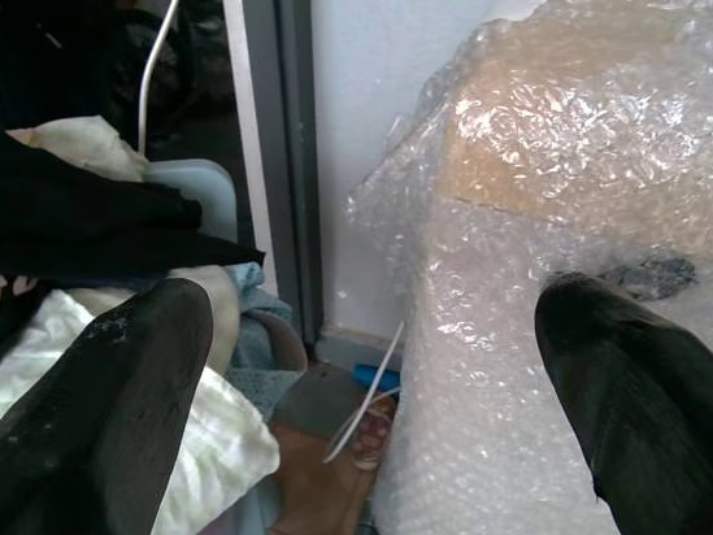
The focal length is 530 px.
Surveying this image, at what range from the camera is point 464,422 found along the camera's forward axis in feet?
0.89

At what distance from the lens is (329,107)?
0.77 metres

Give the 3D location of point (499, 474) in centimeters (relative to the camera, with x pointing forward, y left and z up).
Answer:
(27.4, -7.4, -10.8)

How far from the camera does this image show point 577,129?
191 mm

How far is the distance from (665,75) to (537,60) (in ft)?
0.14

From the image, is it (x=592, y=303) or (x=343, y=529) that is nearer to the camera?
(x=592, y=303)

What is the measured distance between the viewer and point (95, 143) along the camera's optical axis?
427mm

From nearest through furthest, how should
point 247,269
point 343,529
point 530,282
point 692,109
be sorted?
point 692,109
point 530,282
point 247,269
point 343,529

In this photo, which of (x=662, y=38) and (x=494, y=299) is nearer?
(x=662, y=38)

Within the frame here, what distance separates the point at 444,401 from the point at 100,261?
0.24 meters

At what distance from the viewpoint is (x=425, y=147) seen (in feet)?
0.76

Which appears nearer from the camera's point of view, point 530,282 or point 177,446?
point 177,446

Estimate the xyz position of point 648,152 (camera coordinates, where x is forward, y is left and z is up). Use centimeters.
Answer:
(18.3, -10.0, 3.9)

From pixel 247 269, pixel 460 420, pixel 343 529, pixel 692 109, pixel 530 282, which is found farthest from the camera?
pixel 343 529

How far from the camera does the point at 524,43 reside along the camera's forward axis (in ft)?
0.67

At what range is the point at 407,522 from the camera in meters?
0.34

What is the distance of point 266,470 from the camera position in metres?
0.31

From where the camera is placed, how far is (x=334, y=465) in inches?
34.75

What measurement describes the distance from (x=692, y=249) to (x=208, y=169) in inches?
16.46

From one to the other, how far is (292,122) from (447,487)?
0.58m

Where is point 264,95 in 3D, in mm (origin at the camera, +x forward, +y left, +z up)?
(715, 124, 232)

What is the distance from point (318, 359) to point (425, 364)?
71.9 centimetres

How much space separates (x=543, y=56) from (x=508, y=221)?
0.207 feet
